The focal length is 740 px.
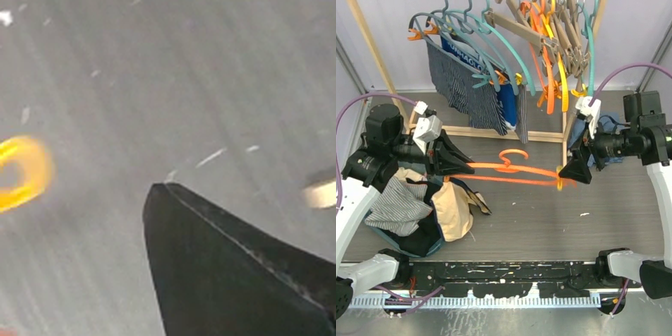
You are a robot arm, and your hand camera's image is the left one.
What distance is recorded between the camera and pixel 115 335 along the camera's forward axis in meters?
0.46

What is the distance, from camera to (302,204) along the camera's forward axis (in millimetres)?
477

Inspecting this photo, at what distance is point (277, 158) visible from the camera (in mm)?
477

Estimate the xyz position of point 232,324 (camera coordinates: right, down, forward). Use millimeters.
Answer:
(8, 22, 112)

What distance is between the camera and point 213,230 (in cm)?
11.9

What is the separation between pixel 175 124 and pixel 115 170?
46 millimetres

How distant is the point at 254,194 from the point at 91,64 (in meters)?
0.12

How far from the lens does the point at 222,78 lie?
0.48m

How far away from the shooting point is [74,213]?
18.17 inches

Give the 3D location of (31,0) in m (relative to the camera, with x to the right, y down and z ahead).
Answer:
(-0.085, -0.106, 0.465)

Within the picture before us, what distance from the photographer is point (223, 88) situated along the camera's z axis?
476 millimetres

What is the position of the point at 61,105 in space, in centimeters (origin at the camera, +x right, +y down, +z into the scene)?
(-6.6, -3.9, 46.4)

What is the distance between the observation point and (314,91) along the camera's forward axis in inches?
18.95

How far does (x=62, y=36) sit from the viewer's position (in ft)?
1.53
